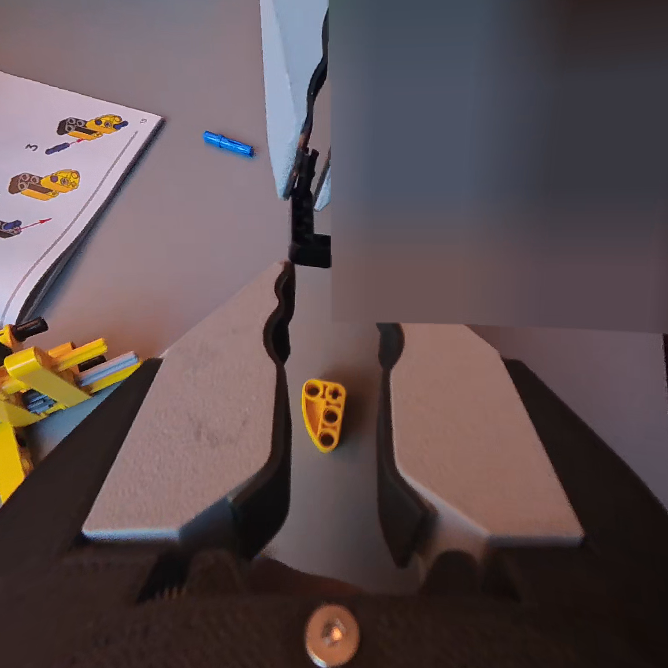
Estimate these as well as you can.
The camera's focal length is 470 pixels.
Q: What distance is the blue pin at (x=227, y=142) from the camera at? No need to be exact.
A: 8 in.
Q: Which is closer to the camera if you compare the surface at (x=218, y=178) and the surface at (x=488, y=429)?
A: The surface at (x=488, y=429).
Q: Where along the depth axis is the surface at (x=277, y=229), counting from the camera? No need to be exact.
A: 8 in.
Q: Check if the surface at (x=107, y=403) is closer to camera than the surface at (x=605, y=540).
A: No.
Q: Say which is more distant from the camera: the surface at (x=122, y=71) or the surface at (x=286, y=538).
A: The surface at (x=122, y=71).
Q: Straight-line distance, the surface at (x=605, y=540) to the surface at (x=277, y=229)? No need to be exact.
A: 7 in.
